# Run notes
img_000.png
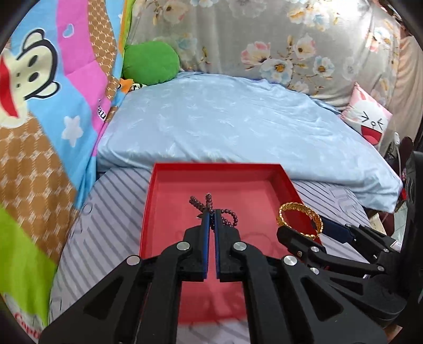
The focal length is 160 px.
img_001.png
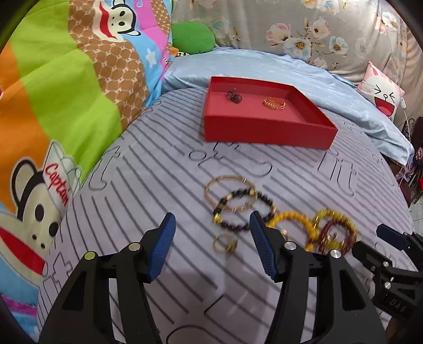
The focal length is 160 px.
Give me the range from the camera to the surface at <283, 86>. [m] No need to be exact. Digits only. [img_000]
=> 0.91
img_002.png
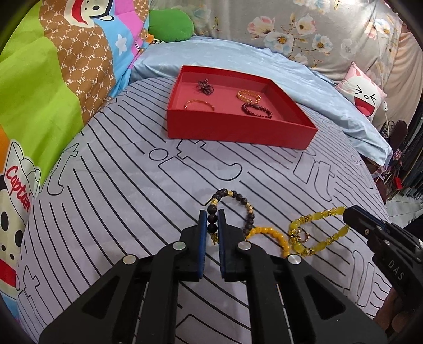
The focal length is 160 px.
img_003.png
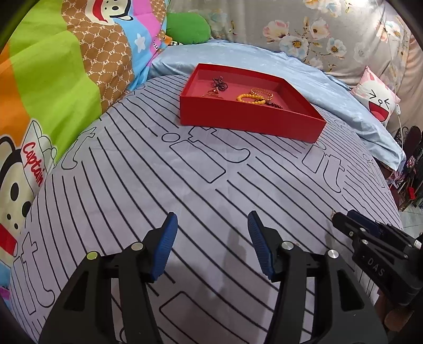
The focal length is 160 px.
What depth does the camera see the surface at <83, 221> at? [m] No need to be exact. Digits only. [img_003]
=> 0.12
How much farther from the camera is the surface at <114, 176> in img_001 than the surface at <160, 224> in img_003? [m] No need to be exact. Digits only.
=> 0.07
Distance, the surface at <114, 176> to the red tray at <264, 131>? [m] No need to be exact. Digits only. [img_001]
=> 0.24
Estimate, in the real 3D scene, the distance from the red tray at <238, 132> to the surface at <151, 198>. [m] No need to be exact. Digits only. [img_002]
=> 0.15
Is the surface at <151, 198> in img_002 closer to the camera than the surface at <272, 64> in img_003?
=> yes
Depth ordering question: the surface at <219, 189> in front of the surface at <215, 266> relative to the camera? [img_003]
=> no
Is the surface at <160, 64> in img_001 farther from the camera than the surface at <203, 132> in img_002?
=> yes
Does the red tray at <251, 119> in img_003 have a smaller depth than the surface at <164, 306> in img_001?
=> no
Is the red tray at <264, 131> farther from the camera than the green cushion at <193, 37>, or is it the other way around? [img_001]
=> green cushion
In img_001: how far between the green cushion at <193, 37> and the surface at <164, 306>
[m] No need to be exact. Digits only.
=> 1.15
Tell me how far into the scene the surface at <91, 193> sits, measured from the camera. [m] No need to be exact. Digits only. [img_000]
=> 0.26
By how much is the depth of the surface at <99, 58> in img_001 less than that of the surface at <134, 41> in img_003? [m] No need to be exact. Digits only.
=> 0.08
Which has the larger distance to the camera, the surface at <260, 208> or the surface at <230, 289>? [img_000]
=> surface at <260, 208>
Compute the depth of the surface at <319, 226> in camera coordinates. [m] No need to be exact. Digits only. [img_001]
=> 0.16
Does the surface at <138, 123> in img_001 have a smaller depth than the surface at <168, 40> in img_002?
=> yes
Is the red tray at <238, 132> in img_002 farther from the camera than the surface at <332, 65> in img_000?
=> no
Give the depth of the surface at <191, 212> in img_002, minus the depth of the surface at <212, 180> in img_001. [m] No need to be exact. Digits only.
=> -0.04
